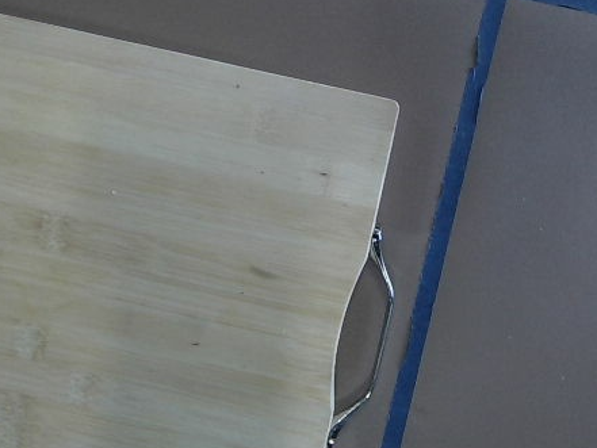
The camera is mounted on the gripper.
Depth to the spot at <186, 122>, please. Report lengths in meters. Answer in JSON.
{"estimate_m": 0.320}
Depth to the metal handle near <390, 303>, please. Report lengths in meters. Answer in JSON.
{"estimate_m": 0.326}
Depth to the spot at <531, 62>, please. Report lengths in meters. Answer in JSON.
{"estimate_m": 0.308}
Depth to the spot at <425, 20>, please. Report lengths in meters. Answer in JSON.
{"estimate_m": 0.312}
